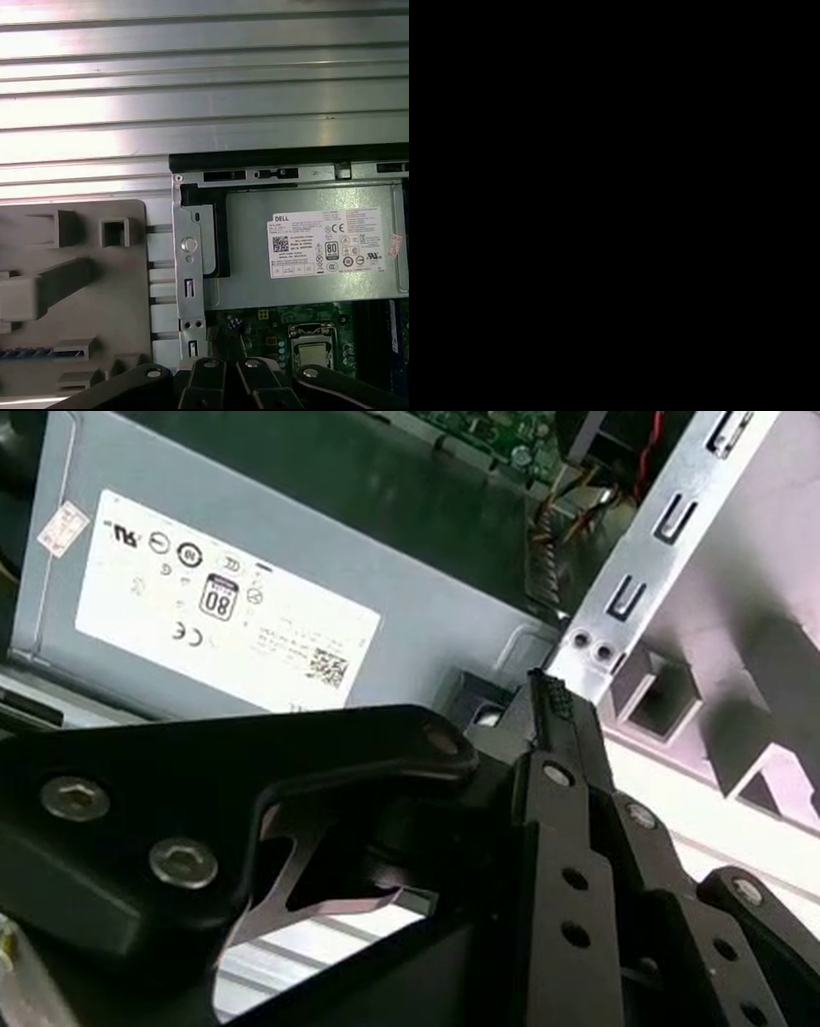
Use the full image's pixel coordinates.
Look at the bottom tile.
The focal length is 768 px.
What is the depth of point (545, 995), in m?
0.075
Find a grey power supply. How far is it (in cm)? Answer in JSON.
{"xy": [247, 566], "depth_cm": 20.4}
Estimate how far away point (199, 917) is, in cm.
7.2
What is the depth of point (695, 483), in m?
0.174
